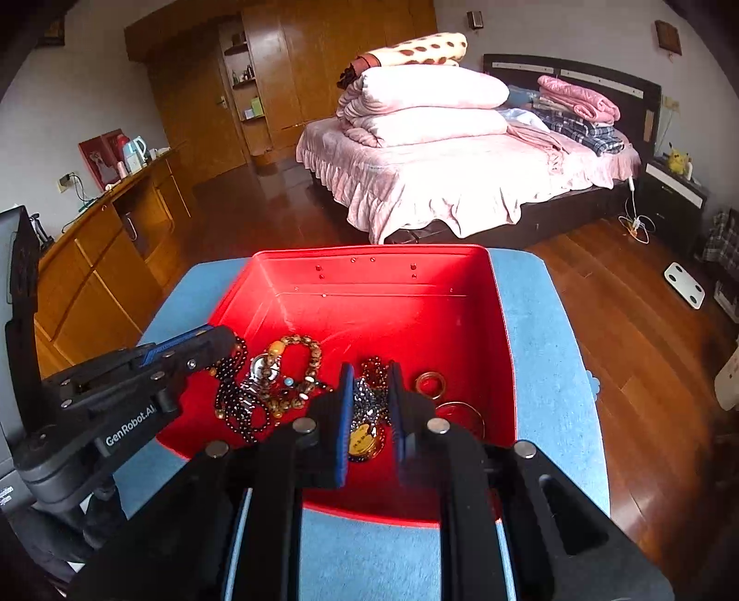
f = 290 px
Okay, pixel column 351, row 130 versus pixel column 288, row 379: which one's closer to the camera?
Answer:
Pixel column 288, row 379.
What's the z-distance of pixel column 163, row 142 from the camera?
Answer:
Around 95.7 inches.
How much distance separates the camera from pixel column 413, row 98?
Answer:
Around 31.5 inches.
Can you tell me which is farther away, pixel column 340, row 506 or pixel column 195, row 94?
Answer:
Pixel column 195, row 94.
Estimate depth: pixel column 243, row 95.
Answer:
Around 92.9 inches.
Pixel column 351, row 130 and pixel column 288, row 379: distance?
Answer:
Around 45.6 inches.
